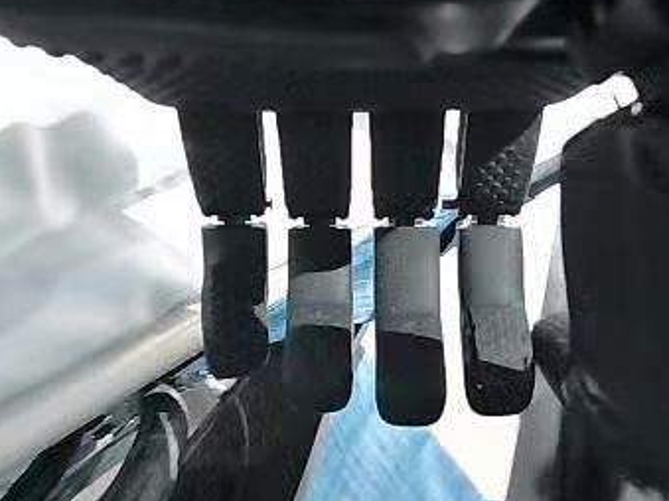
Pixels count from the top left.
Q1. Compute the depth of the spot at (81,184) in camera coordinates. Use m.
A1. 0.192

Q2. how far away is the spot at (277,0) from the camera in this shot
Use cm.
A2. 6.3

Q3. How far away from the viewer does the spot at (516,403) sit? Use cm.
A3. 11.6

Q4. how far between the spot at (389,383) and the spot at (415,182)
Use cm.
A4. 4.2

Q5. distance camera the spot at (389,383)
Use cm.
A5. 12.2

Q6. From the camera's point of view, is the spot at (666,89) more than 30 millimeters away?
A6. Yes.

